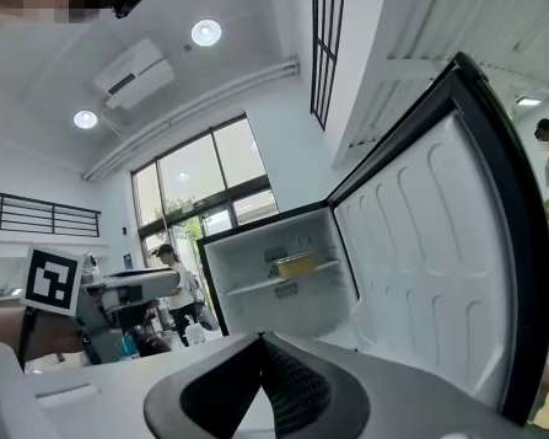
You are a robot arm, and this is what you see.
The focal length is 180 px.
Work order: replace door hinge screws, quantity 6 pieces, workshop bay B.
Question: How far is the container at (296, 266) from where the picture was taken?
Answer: Along the camera's viewing axis, the container at (296, 266) is 0.507 metres out.

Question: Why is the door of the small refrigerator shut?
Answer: It is not shut; it is open.

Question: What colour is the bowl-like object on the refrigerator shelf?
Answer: Yellow.

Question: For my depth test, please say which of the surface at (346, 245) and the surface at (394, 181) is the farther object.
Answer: Of the surface at (346, 245) and the surface at (394, 181), the one farther from the camera is the surface at (346, 245).

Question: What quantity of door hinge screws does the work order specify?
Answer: The work order specifies 6 pieces.

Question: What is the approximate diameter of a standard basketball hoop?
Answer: About 46 centimetres (18 inches).

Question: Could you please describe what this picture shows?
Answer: A dark gripper points towards a small refrigerator holding an item on its shelf, in a bright, high-ceilinged room with large windows and people in the background.

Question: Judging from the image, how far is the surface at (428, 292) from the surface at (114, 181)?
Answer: The surface at (428, 292) and the surface at (114, 181) sit about 5.561 metres from each other.

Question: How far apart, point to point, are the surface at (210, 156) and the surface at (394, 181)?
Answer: A string stretched from the surface at (210, 156) to the surface at (394, 181) would measure 4.039 metres.

